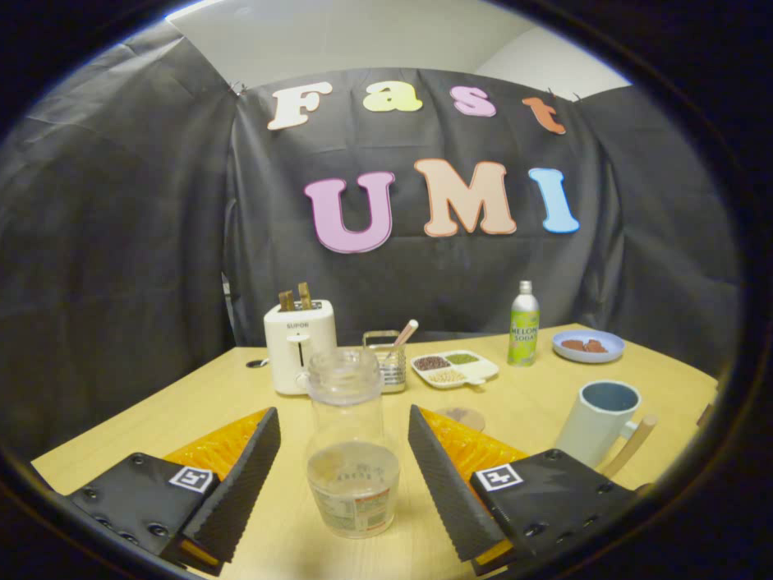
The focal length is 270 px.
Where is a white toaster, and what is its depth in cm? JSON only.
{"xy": [300, 329], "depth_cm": 40.3}
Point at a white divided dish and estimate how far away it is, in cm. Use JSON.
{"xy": [479, 370], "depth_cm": 44.1}
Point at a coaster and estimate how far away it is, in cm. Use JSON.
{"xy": [457, 413], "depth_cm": 32.4}
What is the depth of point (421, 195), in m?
0.79
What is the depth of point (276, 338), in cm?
39.8
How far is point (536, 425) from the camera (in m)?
0.26
